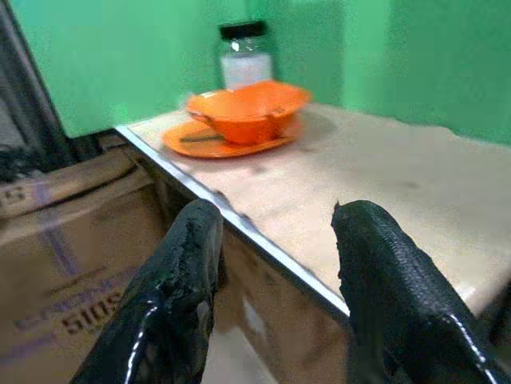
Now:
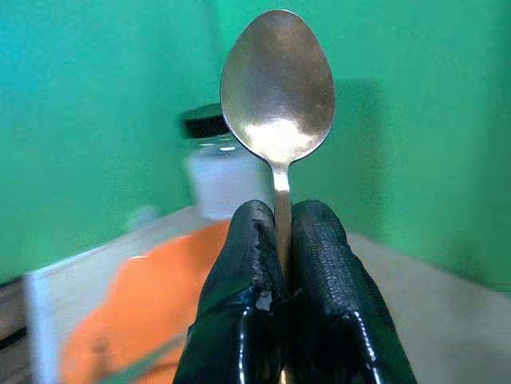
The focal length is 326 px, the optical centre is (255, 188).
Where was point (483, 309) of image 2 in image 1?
[385, 121]
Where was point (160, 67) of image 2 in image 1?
out of view
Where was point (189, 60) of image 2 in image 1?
out of view
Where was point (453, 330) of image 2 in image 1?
[368, 127]
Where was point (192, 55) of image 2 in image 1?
out of view
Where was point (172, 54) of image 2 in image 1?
out of view
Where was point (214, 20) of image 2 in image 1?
out of view
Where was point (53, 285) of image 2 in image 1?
[133, 130]
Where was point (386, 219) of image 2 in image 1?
[343, 85]
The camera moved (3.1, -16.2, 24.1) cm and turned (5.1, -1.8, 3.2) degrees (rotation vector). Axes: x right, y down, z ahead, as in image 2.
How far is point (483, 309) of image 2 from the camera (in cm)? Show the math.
In image 1: (385, 121)
Lens distortion: small
With the camera's turn undone = (385, 121) rotated by (-5.1, 1.8, -3.2) degrees = (392, 143)
Parallax in y = 143 - 309 = -166 px
Pixels from centre = 143 - 188 = -45 px
Depth = (focal length * move down - pixels from centre * move ahead) / parallax = (326 * (-16.2) - (-45) * 24.1) / (-166) = (-5281.2 - (-1084.5)) / (-166) = -4196.7 / (-166) = 25.3 cm
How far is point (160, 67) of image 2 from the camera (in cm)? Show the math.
In image 1: out of view, so can't triangulate
Estimated depth ≈ 44.3 cm
